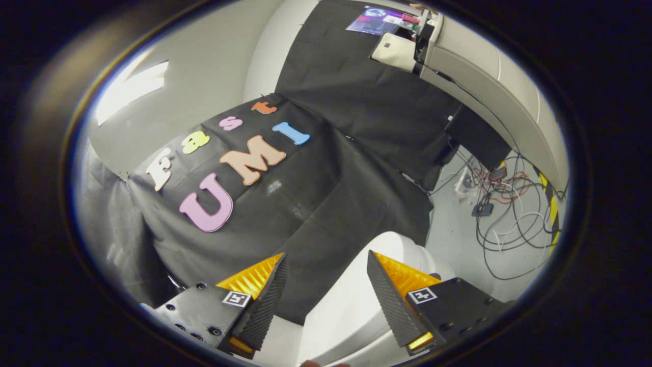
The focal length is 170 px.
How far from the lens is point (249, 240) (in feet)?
2.307

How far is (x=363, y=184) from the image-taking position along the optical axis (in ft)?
3.632

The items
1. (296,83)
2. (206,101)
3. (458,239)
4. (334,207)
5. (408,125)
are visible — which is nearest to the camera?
(458,239)

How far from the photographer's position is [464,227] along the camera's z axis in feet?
1.970

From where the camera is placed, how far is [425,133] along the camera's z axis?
1.034m

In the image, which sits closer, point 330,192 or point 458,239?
point 458,239

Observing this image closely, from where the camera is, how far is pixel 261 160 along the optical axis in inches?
38.02

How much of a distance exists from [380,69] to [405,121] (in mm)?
512

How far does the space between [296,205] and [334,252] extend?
345 millimetres

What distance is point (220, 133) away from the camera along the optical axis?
1.006 meters

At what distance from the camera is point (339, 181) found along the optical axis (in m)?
1.063

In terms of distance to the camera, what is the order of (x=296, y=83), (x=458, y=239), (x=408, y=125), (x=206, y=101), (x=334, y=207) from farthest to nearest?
(x=206, y=101) → (x=296, y=83) → (x=408, y=125) → (x=334, y=207) → (x=458, y=239)

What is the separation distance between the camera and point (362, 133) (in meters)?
1.322

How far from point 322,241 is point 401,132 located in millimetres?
1055

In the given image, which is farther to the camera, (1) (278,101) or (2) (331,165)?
(1) (278,101)

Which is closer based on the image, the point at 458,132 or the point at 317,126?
the point at 458,132

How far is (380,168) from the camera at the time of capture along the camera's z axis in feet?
4.030

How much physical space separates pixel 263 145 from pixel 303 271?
3.057ft

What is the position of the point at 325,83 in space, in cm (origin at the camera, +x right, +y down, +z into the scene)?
(-4.6, -109.1, 120.5)

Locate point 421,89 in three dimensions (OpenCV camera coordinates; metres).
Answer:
(0.631, -0.797, 0.823)

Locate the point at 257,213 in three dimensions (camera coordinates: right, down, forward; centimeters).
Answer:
(-37.2, 13.5, 79.6)

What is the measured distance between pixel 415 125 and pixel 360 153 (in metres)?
0.508

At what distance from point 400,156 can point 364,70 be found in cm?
86.1
